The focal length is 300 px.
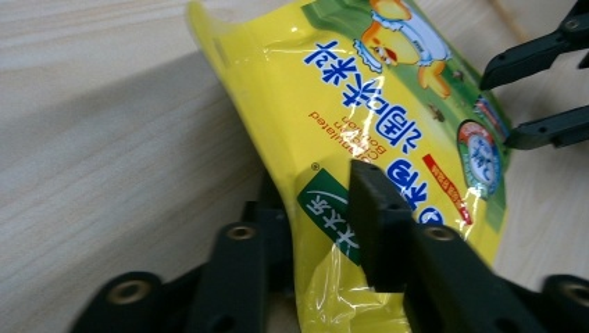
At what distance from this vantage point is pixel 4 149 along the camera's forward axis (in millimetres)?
88

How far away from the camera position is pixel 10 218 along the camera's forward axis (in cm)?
8.4

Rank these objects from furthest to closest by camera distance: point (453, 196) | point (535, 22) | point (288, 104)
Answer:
point (535, 22) > point (453, 196) > point (288, 104)

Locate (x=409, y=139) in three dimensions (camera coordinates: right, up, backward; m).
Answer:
(0.049, 0.012, -0.129)

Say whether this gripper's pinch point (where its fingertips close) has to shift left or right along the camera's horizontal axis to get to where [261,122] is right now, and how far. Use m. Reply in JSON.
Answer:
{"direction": "left", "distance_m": 0.020}

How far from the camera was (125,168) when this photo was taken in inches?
3.95

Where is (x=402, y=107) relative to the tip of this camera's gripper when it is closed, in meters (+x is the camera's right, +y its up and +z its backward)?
(0.038, 0.034, -0.020)

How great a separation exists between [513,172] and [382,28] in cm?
13.0

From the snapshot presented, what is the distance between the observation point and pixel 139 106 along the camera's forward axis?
10.9 centimetres

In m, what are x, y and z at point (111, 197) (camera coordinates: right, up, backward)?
(-0.058, -0.010, -0.096)

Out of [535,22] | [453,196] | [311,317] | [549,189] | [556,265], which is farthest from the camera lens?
[535,22]

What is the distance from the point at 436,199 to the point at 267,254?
8.9cm

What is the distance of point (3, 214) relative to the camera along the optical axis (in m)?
0.083

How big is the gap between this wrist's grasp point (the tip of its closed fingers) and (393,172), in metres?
0.031

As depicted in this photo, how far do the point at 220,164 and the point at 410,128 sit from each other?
0.269 feet

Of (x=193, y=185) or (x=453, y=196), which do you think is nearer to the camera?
(x=193, y=185)

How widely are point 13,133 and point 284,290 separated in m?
0.094

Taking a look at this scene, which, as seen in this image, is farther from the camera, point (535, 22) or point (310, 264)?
point (535, 22)

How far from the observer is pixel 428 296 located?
0.062 meters

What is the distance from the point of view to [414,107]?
136 millimetres

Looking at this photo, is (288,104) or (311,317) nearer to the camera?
(311,317)

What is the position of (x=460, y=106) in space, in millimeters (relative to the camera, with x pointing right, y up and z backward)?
(84, 31, -153)

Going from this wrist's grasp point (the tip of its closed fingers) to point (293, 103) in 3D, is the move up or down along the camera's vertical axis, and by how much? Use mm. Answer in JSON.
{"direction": "up", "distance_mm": 30}

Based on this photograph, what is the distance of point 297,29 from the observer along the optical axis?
4.95 inches

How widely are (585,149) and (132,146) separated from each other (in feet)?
1.084

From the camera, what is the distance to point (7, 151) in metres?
0.089

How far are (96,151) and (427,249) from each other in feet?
0.334
